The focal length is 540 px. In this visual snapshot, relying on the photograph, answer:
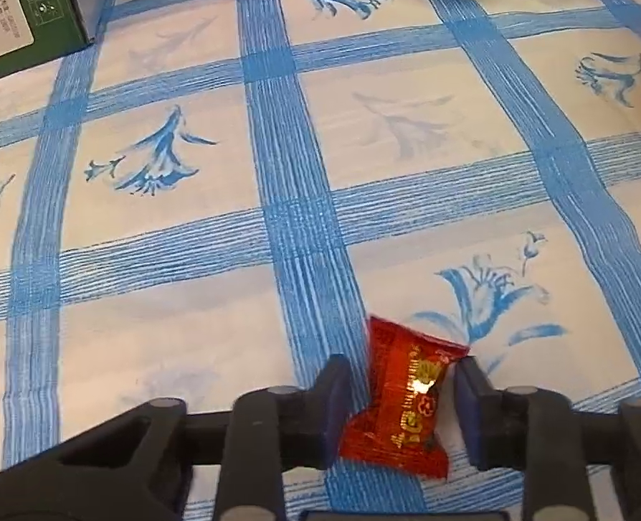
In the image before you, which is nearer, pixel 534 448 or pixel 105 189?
pixel 534 448

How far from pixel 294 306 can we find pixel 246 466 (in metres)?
0.117

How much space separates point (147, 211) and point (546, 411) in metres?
0.184

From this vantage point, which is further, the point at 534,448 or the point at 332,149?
the point at 332,149

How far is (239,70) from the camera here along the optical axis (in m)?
0.272

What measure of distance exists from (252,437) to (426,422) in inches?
3.26

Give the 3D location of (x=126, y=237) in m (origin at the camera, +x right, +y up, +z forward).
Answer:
(-0.083, 0.009, 0.217)

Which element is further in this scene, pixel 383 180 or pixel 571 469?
pixel 383 180

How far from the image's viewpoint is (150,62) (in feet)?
0.944

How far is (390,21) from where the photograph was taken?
0.288 metres

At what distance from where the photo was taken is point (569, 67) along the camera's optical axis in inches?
9.91

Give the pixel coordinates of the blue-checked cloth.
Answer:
(347, 127)

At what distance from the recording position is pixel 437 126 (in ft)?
0.770

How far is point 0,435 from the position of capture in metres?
0.173

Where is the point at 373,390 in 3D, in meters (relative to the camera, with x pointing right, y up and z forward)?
(0.016, -0.040, 0.161)

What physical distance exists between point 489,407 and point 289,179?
0.146 meters

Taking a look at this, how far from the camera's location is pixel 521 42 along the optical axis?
266 millimetres

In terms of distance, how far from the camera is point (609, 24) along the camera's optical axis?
0.901ft
